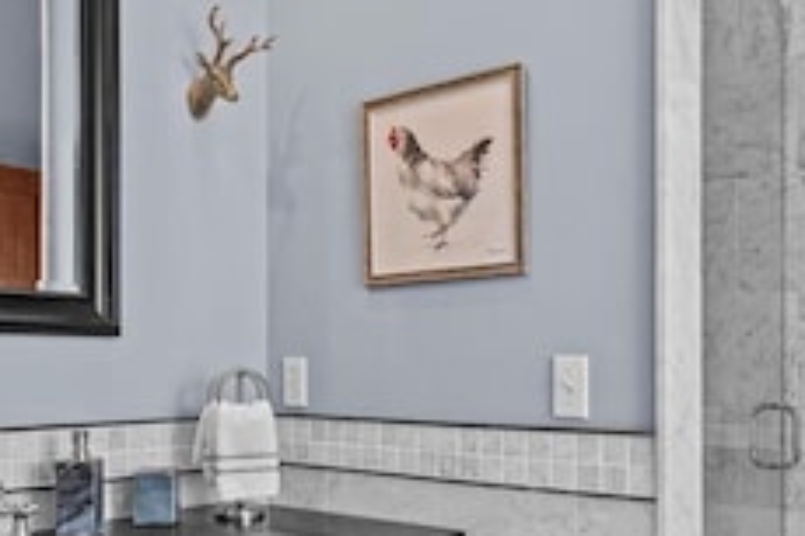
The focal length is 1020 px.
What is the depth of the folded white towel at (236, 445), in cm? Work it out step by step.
Edges: (235, 401), (235, 505)
Physical size ≈ 21.3 cm
Size in the image = 505 − 401 = 104 px
Depth = focal length × physical size ÷ size in the image = 1020 × 21.3 ÷ 104 = 208.9 cm
